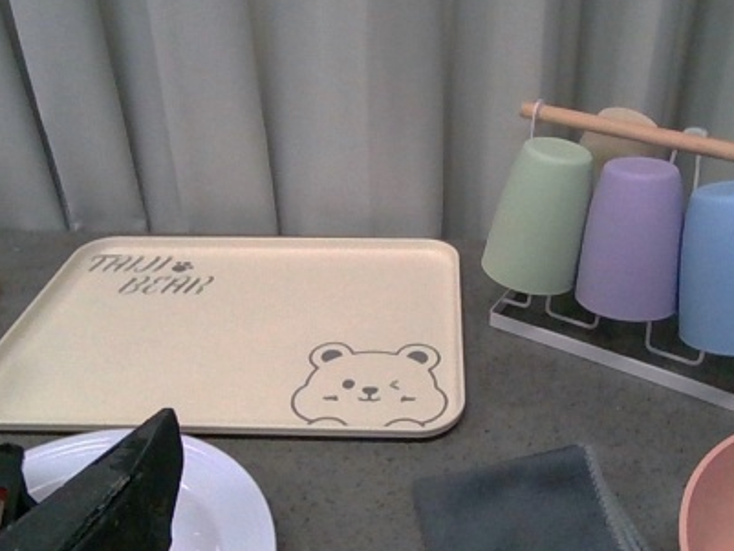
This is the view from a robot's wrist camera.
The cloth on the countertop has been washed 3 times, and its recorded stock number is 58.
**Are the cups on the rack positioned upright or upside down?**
The cups on the rack are positioned upside down.

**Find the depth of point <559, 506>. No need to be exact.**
18 in.

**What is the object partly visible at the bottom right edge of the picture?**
It is a pink, rounded object that appears to be a bowl.

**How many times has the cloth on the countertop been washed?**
The cloth has been washed 3 times.

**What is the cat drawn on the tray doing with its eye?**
It is a bear, and it is winking.

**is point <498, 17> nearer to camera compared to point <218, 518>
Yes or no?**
No.

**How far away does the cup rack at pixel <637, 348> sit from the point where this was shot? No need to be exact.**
23 in.

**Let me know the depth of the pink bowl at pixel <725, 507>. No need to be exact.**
15 in.

